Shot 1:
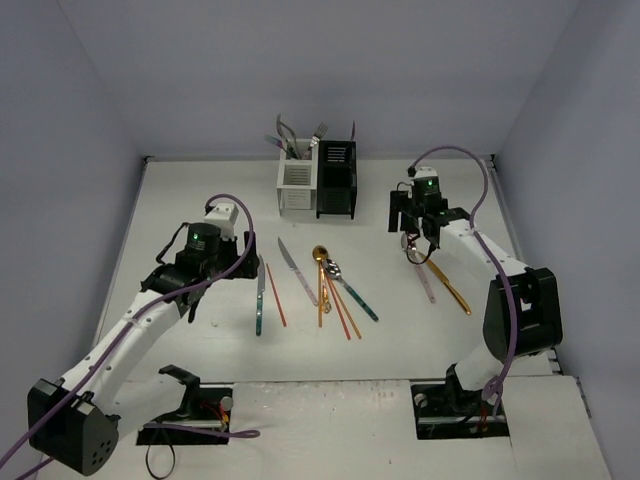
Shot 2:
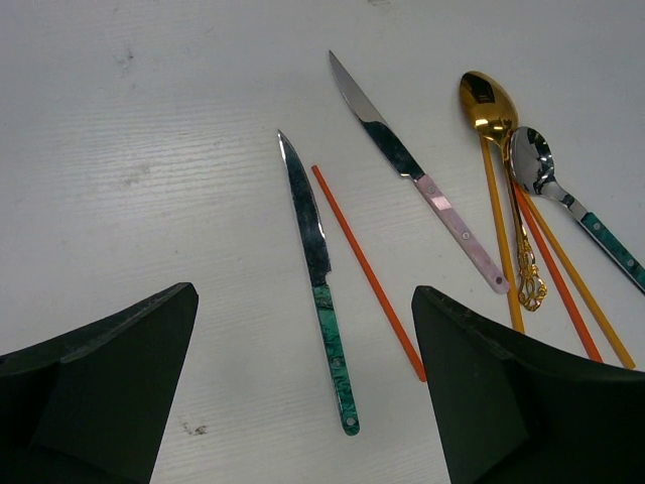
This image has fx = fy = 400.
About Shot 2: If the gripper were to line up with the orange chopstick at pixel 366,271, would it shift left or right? Right.
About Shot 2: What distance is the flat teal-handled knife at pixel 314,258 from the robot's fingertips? 146 mm.
